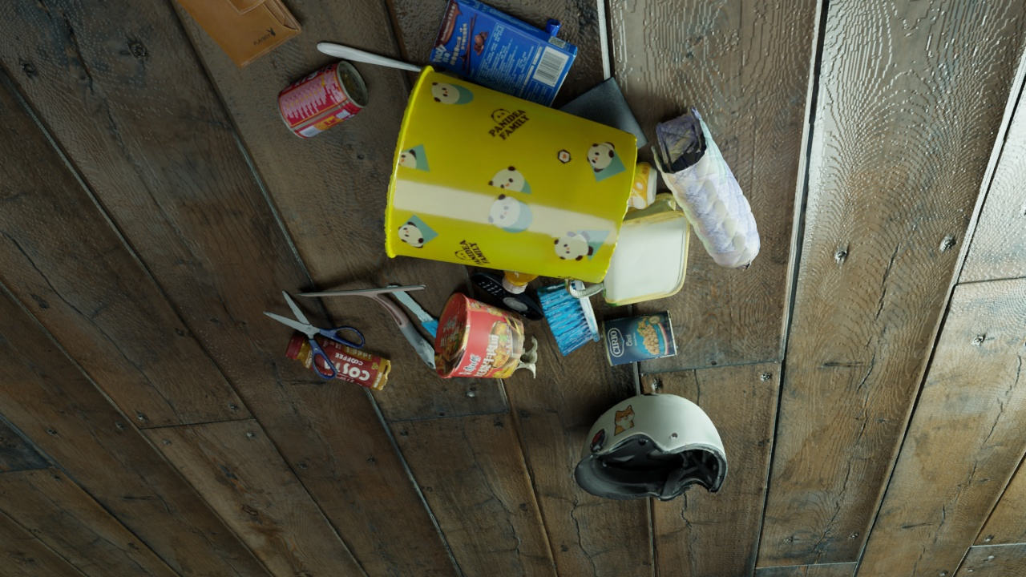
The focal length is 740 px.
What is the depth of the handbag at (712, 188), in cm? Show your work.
Edges: (667, 120), (747, 267)
Physical span parallel to the image plane ≈ 21.7 cm
Span in pixels = √((747 − 667)² + (267 − 120)²) = 167 px
Distance from the camera = focal length × physical span / span in pixels = 740 × 21.7 / 167 = 96.2 cm
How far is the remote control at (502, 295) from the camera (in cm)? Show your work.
Edges: (474, 272), (543, 317)
Physical span parallel to the image plane ≈ 13.0 cm
Span in pixels = √((543 − 474)² + (317 − 272)²) = 82 px
Distance from the camera = focal length × physical span / span in pixels = 740 × 13.0 / 82 = 117.3 cm
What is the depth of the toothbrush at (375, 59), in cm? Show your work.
Edges: (317, 45), (421, 71)
Physical span parallel to the image plane ≈ 13.1 cm
Span in pixels = √((421 − 317)² + (71 − 45)²) = 107 px
Distance from the camera = focal length × physical span / span in pixels = 740 × 13.1 / 107 = 90.6 cm
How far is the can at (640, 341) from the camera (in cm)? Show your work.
Edges: (604, 344), (673, 332)
Physical span parallel to the image plane ≈ 11.3 cm
Span in pixels = √((673 − 604)² + (344 − 332)²) = 70 px
Distance from the camera = focal length × physical span / span in pixels = 740 × 11.3 / 70 = 119.5 cm
